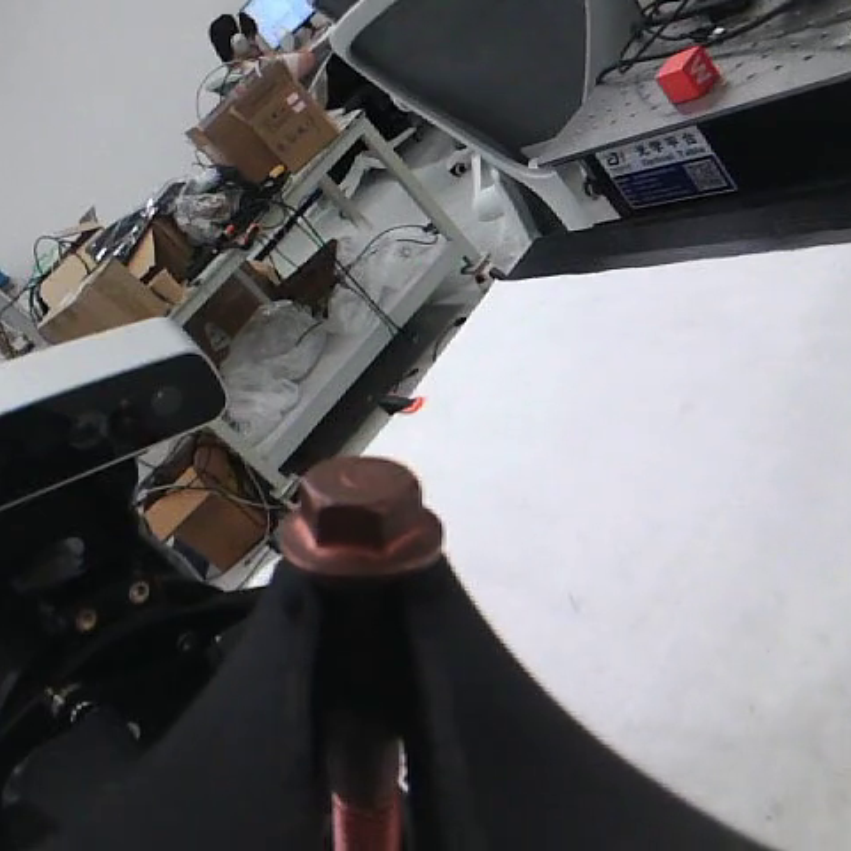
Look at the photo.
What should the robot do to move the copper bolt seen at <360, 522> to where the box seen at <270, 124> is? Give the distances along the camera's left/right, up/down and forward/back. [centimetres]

left 20.7, up 65.6, forward 202.3

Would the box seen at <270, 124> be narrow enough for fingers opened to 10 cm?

no

